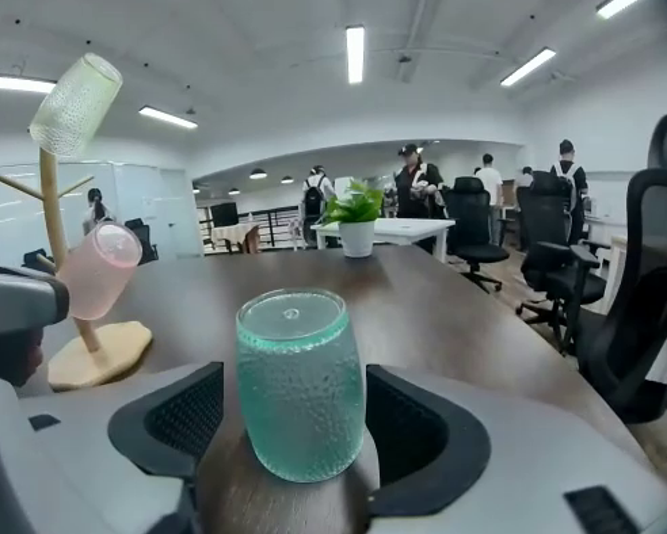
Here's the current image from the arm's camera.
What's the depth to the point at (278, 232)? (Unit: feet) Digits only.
15.6
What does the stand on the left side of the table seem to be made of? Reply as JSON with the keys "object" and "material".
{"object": "stand", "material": "wood"}
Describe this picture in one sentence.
A gripper is around an upside-down teal cup on a dark table, with two more cups on a wooden stand to the left and people and office chairs in the room behind.
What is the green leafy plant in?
A white pot
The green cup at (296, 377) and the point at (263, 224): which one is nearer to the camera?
green cup at (296, 377)
